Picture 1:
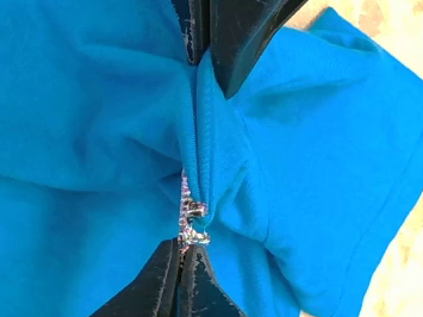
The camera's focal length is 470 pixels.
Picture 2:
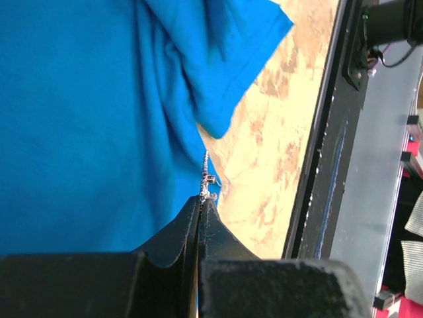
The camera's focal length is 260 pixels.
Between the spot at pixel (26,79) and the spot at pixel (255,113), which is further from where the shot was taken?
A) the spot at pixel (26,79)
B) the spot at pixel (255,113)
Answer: B) the spot at pixel (255,113)
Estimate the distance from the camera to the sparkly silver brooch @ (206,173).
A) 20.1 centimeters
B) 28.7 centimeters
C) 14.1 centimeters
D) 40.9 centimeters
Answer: C) 14.1 centimeters
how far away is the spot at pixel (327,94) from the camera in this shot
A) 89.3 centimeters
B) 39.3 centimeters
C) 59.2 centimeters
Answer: B) 39.3 centimeters
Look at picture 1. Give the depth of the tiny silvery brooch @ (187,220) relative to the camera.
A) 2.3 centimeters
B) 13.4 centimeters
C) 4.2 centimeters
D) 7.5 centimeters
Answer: B) 13.4 centimeters
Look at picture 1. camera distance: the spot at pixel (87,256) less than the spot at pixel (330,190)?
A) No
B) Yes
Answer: B) Yes
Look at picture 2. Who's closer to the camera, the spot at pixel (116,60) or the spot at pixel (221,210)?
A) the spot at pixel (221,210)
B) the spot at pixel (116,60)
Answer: B) the spot at pixel (116,60)
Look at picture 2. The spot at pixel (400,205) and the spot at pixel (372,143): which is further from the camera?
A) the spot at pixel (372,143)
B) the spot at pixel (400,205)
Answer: B) the spot at pixel (400,205)
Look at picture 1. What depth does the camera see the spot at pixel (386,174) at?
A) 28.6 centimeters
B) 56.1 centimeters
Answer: A) 28.6 centimeters
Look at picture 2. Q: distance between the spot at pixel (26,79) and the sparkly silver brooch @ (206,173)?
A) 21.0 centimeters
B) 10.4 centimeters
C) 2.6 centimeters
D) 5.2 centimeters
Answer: B) 10.4 centimeters
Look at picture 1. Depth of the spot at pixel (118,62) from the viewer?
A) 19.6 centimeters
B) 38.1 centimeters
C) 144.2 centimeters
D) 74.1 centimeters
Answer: A) 19.6 centimeters
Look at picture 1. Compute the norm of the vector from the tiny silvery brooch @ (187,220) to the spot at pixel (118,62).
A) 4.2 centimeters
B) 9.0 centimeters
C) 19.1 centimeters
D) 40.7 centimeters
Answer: B) 9.0 centimeters
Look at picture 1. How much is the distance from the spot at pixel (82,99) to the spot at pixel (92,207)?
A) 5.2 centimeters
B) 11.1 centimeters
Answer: A) 5.2 centimeters
